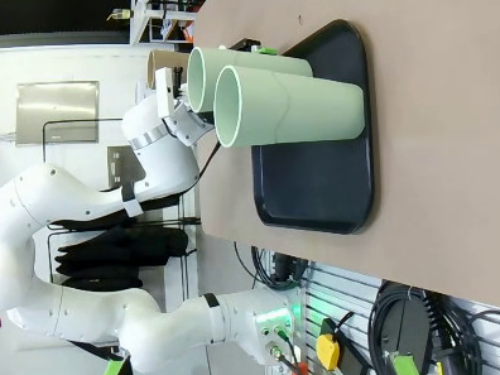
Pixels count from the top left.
To fit around the cup at 264,107, the fingers should spread 7 centimeters.
At full length, the cup at 264,107 measures close to 17 centimeters.
